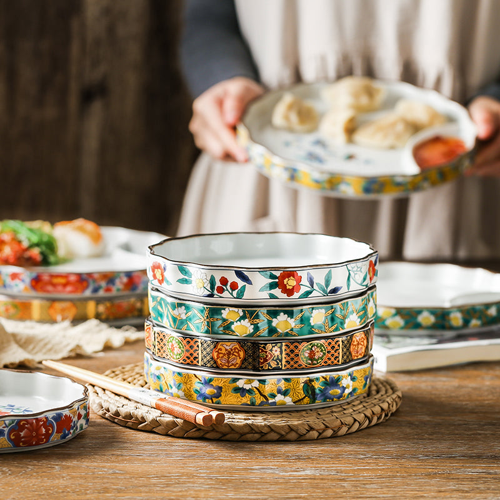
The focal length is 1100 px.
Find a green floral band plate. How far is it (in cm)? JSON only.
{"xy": [259, 388], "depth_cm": 96.3}
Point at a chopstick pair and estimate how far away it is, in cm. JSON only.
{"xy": [144, 395], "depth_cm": 98.0}
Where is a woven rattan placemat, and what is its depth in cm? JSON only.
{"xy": [251, 420], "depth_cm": 94.8}
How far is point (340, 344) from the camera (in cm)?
97.7
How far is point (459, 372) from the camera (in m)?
1.17
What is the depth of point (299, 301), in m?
0.95
